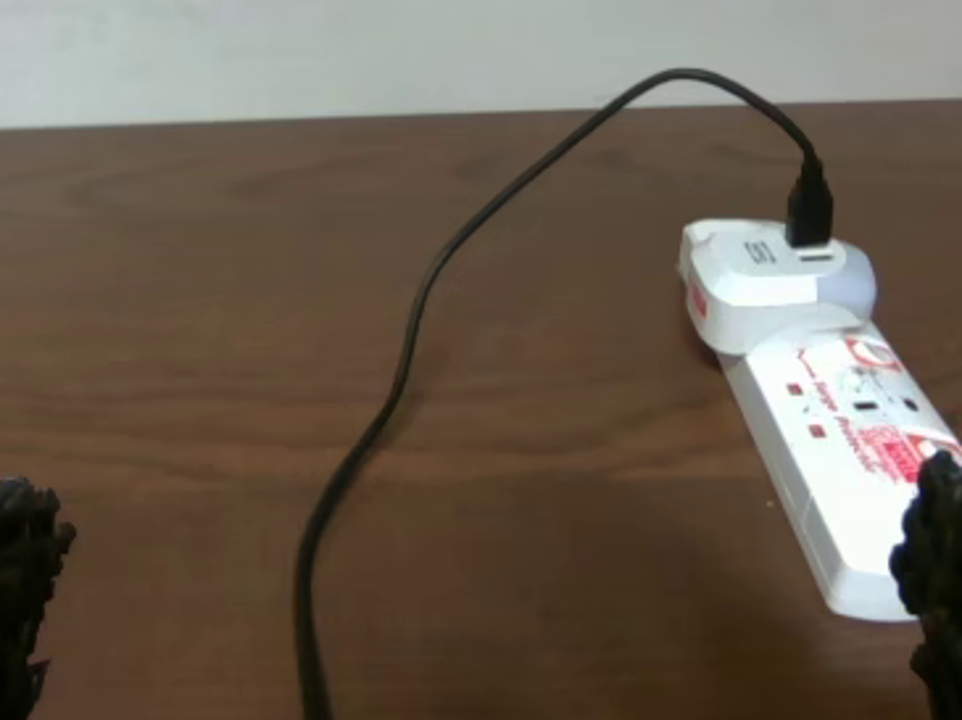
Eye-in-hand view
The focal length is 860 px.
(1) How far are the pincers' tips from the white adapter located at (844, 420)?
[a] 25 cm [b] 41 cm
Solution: [a]
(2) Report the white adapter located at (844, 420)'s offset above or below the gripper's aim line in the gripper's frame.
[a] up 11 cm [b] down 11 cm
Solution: [b]
